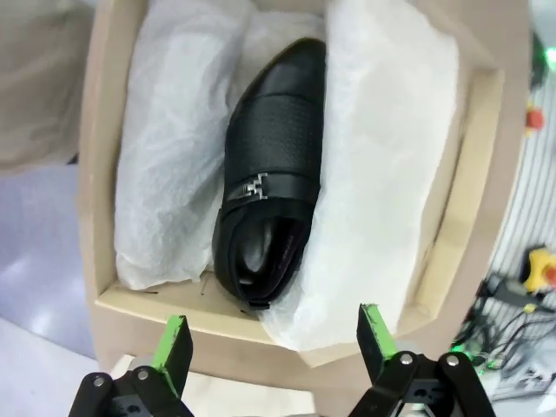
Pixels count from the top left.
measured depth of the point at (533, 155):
28 centimeters.
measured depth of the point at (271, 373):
43 centimeters.
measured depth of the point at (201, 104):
24 centimeters.
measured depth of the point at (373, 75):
20 centimeters.
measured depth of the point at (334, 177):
22 centimeters.
